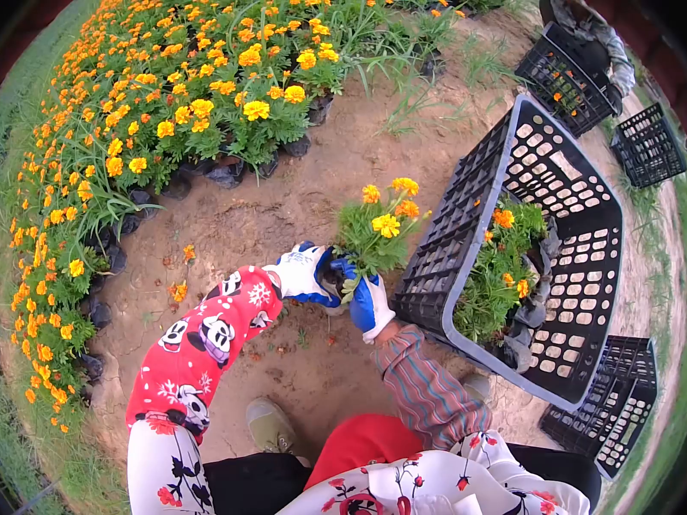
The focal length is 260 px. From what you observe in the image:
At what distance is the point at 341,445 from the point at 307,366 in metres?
0.191

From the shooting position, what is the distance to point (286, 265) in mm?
387

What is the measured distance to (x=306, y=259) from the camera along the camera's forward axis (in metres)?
0.408

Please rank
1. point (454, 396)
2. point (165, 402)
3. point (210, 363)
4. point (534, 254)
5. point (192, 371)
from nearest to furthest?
1. point (165, 402)
2. point (192, 371)
3. point (210, 363)
4. point (454, 396)
5. point (534, 254)

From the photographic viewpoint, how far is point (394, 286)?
522 millimetres

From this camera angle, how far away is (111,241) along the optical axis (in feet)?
1.535

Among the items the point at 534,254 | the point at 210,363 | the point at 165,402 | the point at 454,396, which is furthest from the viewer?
the point at 534,254

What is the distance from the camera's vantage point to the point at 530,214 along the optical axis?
464 mm

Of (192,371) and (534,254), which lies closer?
(192,371)

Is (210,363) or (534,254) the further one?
(534,254)

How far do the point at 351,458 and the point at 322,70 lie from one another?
658 millimetres

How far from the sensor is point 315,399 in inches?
19.48

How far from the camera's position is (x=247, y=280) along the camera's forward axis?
13.36 inches

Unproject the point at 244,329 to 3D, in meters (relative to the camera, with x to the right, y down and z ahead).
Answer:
(-0.126, 0.090, 0.309)

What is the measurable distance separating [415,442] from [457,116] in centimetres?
76.0

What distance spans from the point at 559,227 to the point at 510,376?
498mm

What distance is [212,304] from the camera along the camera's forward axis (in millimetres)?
295

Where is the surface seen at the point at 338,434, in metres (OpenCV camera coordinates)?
(-0.006, 0.289, 0.361)

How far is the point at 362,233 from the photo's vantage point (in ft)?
1.174

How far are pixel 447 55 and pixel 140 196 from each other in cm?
98.8

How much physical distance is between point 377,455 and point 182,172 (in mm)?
674

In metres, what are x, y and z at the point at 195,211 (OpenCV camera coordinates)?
(-0.339, -0.111, 0.533)

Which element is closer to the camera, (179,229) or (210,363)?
(210,363)
